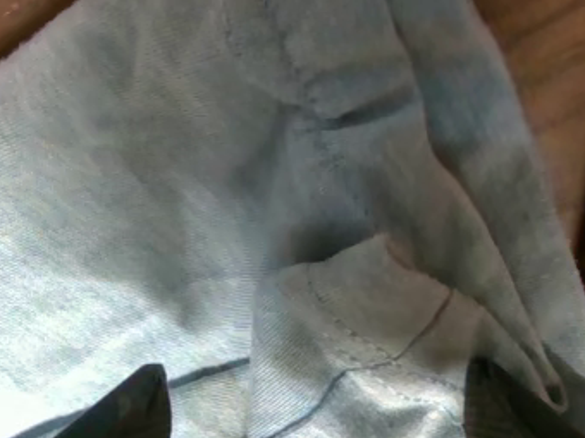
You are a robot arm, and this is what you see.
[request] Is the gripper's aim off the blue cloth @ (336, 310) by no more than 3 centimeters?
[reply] yes
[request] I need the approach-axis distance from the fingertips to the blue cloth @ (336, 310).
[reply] 8 millimeters
